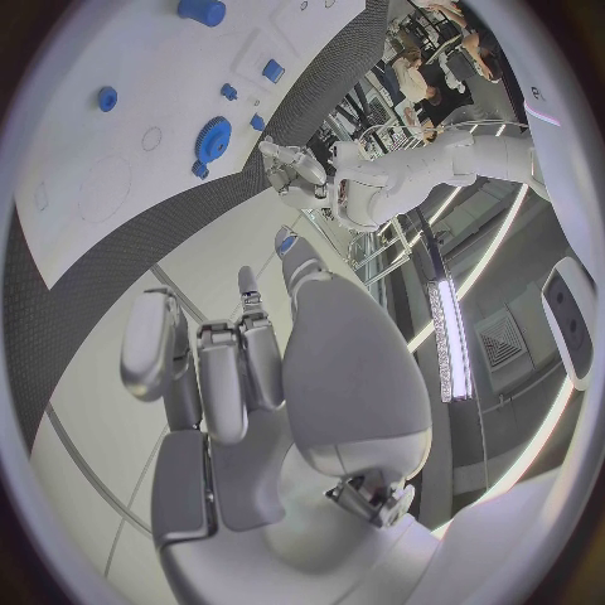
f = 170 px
Question: Which one is more in the foreground, the surface at (232,124) or the surface at (266,211)?
A) the surface at (232,124)
B) the surface at (266,211)
Answer: A) the surface at (232,124)

Question: I need the depth offset of the surface at (208,310) relative to the surface at (260,170), please.
A) 0.26 m
B) 1.13 m
C) 0.13 m
D) 0.54 m
Answer: D) 0.54 m

Question: The surface at (250,214) nearer to the lens than the surface at (247,131)?
A) Yes
B) No
Answer: B) No

Question: What's the depth of the surface at (440,315) in this frame?
A) 1.00 m
B) 0.49 m
C) 2.03 m
Answer: B) 0.49 m

Question: How far do you reckon the surface at (266,211) is from the surface at (250,214)?
A) 0.35 m
B) 0.23 m
C) 0.16 m
Answer: C) 0.16 m

Question: Please determine how far apart the surface at (260,170) and the surface at (232,124) are.
A) 0.27 m
B) 0.18 m
C) 0.12 m
D) 0.40 m
Answer: A) 0.27 m

